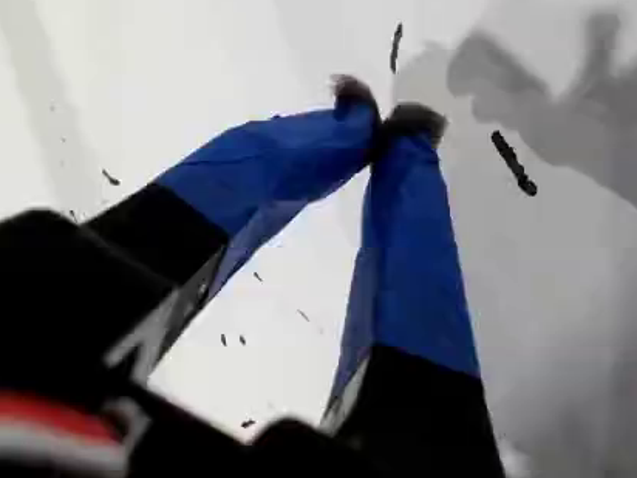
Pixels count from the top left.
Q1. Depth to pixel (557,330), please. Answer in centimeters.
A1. 17.9

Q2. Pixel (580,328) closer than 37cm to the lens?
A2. Yes.

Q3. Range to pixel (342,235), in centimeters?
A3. 21.9

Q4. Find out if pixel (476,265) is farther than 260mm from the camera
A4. No.

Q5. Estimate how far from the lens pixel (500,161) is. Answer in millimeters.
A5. 182

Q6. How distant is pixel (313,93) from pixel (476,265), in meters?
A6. 0.073

